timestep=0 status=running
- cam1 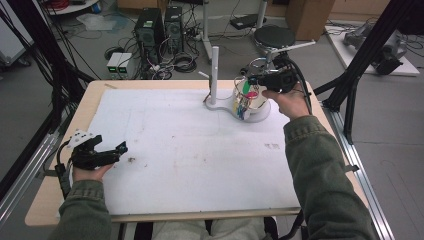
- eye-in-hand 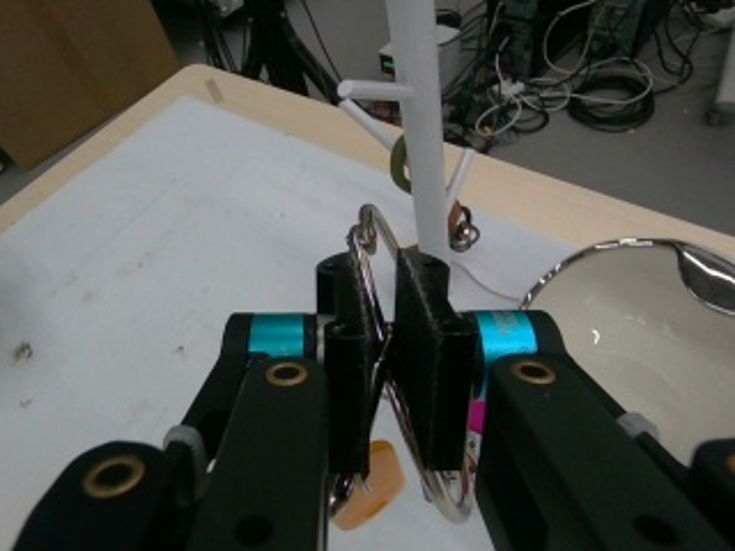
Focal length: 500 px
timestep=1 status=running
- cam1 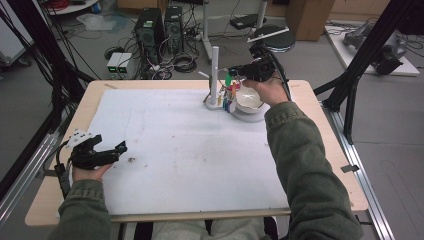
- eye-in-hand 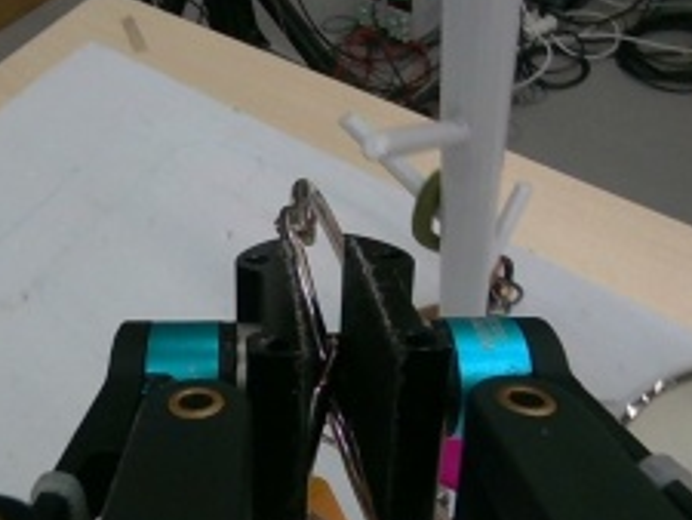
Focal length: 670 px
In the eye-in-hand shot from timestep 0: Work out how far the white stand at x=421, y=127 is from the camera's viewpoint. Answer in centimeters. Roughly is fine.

I'd estimate 25 cm.

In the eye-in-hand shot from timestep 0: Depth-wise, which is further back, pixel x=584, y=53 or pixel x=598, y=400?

Pixel x=584, y=53, by depth.

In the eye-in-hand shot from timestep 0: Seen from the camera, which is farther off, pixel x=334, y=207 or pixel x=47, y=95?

Pixel x=47, y=95 sits farther back.

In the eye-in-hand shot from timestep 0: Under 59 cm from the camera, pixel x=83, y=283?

yes

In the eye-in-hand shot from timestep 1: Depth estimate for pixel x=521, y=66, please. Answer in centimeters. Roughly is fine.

Its depth is about 147 cm.

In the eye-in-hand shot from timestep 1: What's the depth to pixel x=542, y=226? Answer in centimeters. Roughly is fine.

Its depth is about 45 cm.

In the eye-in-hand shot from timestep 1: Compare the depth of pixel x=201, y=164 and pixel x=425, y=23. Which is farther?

That would be pixel x=425, y=23.

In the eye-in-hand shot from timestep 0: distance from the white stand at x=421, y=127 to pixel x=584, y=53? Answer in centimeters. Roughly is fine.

I'd say 148 cm.

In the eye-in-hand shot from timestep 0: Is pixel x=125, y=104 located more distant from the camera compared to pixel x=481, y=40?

yes

